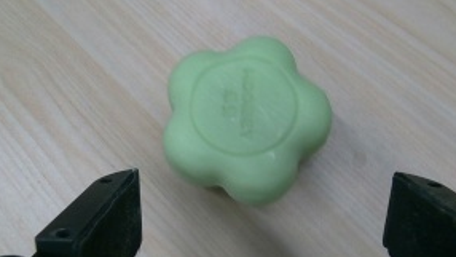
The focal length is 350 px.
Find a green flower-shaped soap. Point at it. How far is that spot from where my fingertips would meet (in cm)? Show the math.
Where the fingertips would meet: at (256, 184), depth ≈ 11.2 cm
Green flower-shaped soap: at (249, 123), depth ≈ 12.3 cm
Forward = object depth − fingertip depth = 12.3 − 11.2 = 1.1 cm
Right of the fingertips ≈ -0.2 cm
Down from the fingertips ≈ -2.1 cm
Total distance = √(forward² + right² + down²) = √(1.1² + (-0.2)² + (-2.1)²) = 2.4 cm
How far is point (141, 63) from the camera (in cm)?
17.0
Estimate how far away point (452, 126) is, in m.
0.16
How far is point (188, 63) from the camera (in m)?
0.13
